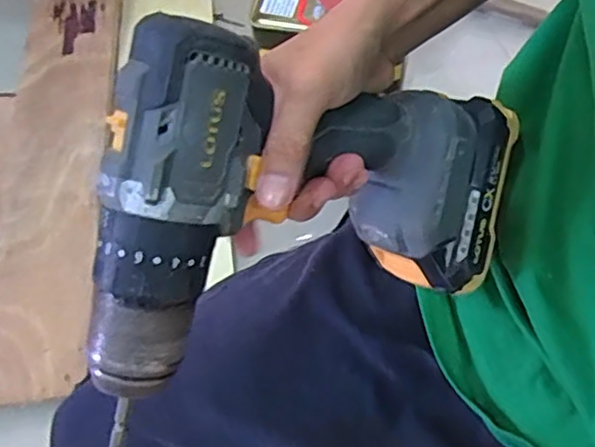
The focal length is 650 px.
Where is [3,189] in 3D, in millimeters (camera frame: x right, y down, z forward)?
(-361, -45, 844)

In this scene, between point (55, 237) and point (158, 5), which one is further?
point (158, 5)

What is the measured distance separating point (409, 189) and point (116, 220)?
156 millimetres

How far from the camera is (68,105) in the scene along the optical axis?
88.8cm

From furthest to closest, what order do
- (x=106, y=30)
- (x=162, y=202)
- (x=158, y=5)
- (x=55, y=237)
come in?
(x=158, y=5) > (x=106, y=30) > (x=55, y=237) > (x=162, y=202)

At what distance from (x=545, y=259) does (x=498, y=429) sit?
0.396 feet

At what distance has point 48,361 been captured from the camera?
0.731 m

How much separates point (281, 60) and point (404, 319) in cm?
23.3

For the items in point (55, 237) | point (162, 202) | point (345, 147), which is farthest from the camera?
point (55, 237)

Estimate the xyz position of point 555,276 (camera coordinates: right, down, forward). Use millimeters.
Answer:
(148, 30, 364)

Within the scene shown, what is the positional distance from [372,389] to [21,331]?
1.454ft

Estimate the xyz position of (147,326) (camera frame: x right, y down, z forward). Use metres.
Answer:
(-0.061, 0.042, 0.280)

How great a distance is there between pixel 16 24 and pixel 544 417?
3.131 ft

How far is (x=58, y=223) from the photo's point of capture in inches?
31.48

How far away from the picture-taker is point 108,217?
10.82 inches

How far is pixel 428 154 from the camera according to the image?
0.344 m

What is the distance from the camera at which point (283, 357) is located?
0.483 meters

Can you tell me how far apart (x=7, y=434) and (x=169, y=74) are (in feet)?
1.972

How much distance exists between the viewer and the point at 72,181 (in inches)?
32.10

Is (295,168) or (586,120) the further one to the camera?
(586,120)

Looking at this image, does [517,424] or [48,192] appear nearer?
[517,424]

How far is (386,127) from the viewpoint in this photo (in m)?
0.334

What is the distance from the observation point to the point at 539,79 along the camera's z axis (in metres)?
0.407
